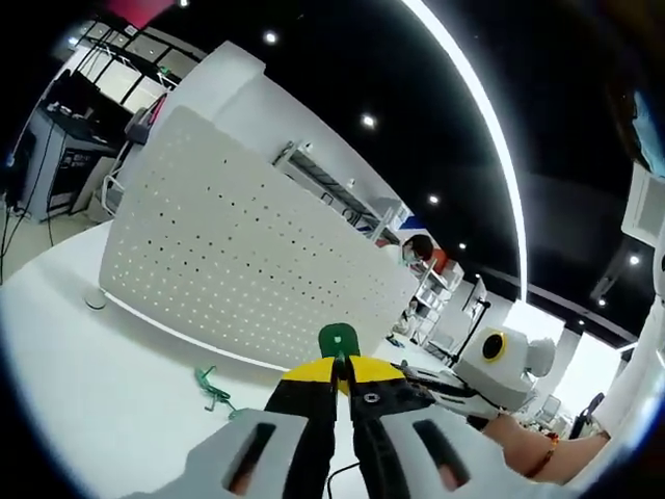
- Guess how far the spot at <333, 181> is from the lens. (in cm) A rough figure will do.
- Depth: 255 cm.
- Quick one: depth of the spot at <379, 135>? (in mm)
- Its depth is about 2819 mm.
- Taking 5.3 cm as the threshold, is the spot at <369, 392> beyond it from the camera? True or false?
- true
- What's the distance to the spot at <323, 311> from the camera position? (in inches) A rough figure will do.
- 19 in, roughly.
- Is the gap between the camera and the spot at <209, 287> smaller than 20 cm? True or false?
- false
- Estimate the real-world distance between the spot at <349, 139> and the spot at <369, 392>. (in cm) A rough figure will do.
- Roughly 338 cm in a straight line.
